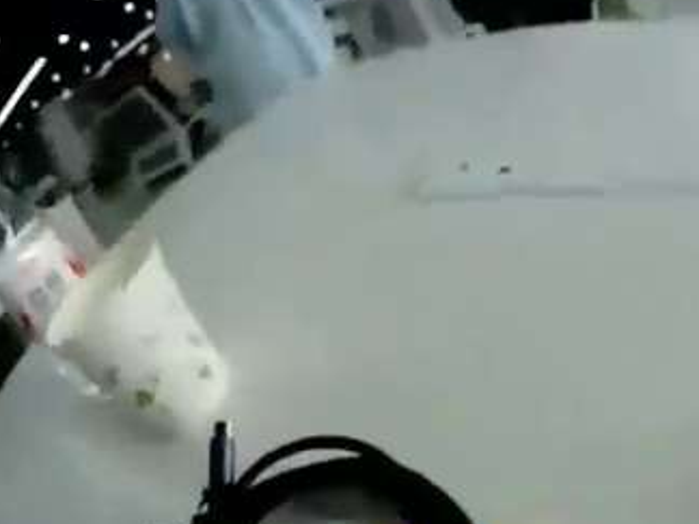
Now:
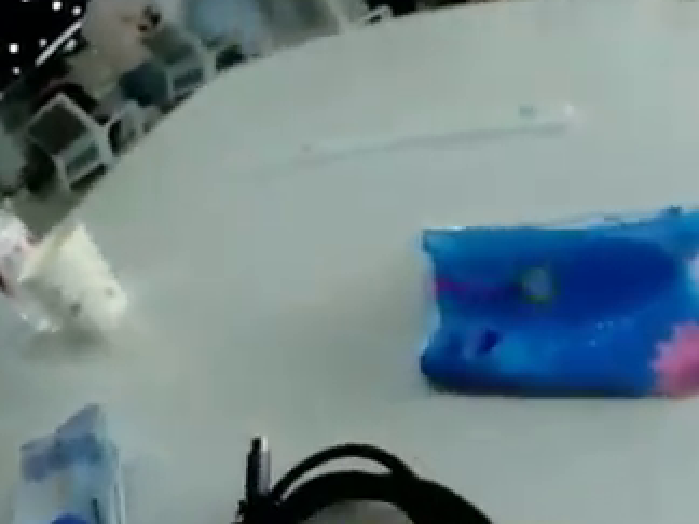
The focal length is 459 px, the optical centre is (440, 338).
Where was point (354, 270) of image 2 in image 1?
[698, 404]
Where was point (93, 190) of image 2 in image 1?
[166, 198]
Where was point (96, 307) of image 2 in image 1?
[179, 394]
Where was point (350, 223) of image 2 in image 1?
[649, 309]
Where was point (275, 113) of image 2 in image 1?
[421, 119]
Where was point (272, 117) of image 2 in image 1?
[420, 124]
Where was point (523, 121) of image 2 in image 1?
out of view
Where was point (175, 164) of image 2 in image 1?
[284, 173]
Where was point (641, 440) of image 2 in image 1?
out of view
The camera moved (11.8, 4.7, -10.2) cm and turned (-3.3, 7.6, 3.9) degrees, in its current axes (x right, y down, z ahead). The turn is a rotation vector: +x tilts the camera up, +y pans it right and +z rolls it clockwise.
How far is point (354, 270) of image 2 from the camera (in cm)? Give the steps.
Match in image 1: (698, 404)
Lens distortion: too large to triangulate
Depth by eye: about 25.1 cm
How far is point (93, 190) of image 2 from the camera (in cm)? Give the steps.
Match in image 1: (166, 198)
Lens distortion: too large to triangulate
Depth by eye: about 57.4 cm
